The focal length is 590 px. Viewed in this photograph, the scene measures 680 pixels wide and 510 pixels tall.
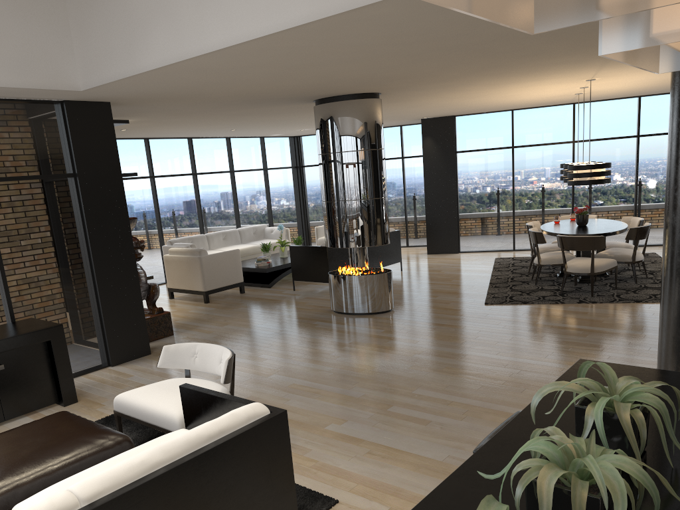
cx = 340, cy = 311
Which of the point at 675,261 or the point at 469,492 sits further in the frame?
the point at 675,261

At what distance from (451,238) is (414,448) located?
8696 mm

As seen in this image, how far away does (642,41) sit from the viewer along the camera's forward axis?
3.83 feet

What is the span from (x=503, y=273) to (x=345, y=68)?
17.5 ft

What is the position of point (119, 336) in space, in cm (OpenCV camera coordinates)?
(-239, 27, 636)

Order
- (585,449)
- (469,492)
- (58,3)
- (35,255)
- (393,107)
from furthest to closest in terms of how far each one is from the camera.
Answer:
(393,107) → (35,255) → (58,3) → (469,492) → (585,449)

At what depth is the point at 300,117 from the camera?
933 centimetres

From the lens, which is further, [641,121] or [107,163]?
[641,121]

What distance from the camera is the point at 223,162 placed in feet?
40.4

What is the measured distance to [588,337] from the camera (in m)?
6.01

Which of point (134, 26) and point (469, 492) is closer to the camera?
point (469, 492)

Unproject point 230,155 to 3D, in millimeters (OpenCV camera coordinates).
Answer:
(-2311, -3302, 12400)

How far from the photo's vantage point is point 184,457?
245 centimetres

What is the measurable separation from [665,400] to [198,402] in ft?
7.51

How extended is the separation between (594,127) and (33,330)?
10.1m

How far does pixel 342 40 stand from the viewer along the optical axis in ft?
13.4

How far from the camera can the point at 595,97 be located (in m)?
10.1

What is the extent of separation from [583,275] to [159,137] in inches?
312

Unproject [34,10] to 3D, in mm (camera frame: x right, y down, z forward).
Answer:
(-2555, -2514, 4898)

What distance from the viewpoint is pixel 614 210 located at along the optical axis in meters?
11.2

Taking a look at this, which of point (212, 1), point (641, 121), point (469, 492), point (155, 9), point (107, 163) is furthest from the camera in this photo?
point (641, 121)

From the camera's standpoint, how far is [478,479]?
1484 mm

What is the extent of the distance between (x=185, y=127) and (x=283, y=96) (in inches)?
133
